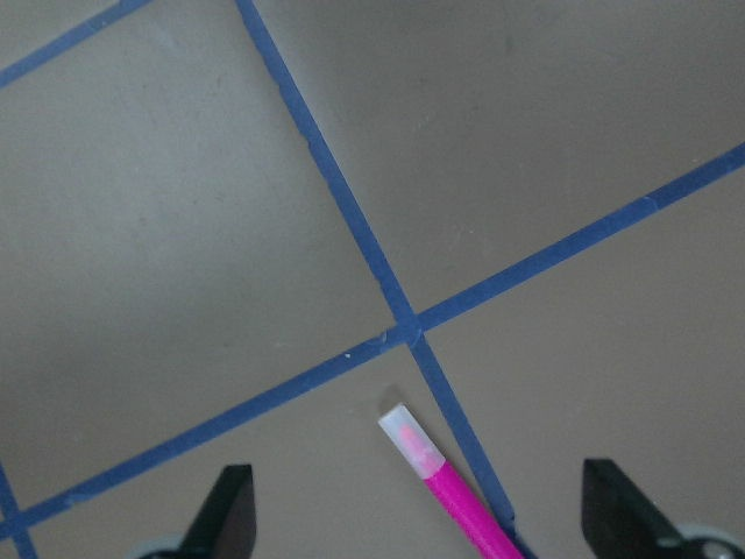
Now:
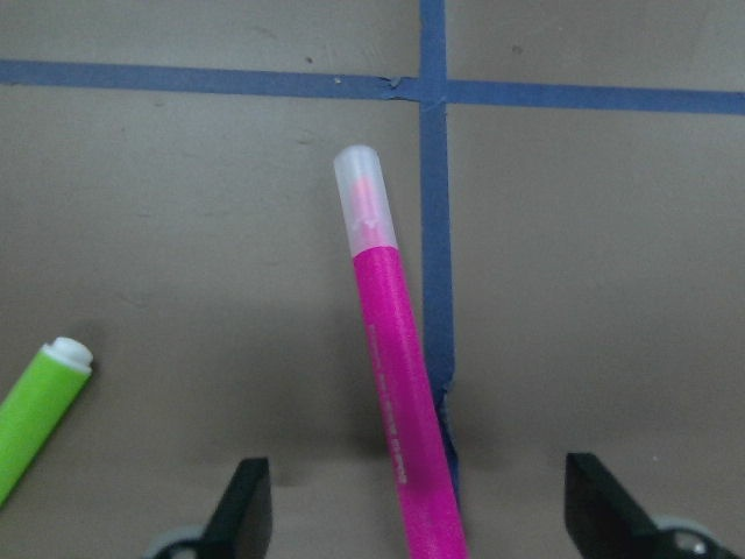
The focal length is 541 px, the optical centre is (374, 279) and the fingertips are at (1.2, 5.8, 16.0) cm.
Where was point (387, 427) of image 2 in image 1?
out of view
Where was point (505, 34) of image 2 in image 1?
[436, 258]
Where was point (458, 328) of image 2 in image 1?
[504, 485]
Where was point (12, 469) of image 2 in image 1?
out of view
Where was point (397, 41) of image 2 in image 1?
[369, 304]
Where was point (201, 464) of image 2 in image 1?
out of view
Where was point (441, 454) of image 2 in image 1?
out of view
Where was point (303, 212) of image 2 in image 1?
[377, 461]
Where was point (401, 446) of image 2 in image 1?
out of view
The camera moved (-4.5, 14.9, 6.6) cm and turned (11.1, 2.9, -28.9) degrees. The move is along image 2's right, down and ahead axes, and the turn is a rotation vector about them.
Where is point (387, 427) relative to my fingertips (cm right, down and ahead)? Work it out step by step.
Match in image 1: out of view, so can't triangulate
Estimated depth ≈ 16.0 cm
Right of the camera = (x − centre x) × depth / focal length = (387 − 374) × 16.0 / 541 = 0.4 cm
Down from the camera = (y − centre y) × depth / focal length = (427 − 279) × 16.0 / 541 = 4.4 cm
Offset = (right, down, depth) − fingertips = (0.4, 4.4, 16.0) − (1.2, 5.8, 16.0) = (-0.8, -1.4, 0.0) cm
Between the fingers? maybe
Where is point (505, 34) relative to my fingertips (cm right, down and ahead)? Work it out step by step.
Match in image 1: (436, 258)
Lens distortion: small
With the camera's turn undone = (436, 258) rotated by (-11.1, -2.9, 28.9) degrees = (387, 385)
Disparity in y = 385 − 34 = 351 px
Pixels from centre = 385 − 279 = 106 px
Depth = (focal length × move down − pixels from centre × move ahead) / disparity = (541 × 14.9 − 106 × 6.6) / 351 = (8060.9 − 699.6) / 351 = 7361.3 / 351 = 21.0 cm
Right of the camera = (x − centre x) × depth / focal length = (505 − 374) × 21.0 / 541 = 5.1 cm
Down from the camera = (y − centre y) × depth / focal length = (34 − 279) × 21.0 / 541 = -9.5 cm
Offset = (right, down, depth) − fingertips = (5.1, -9.5, 21.0) − (1.2, 5.8, 16.0) = (3.9, -15.3, 5.0) cm
Between the fingers? no
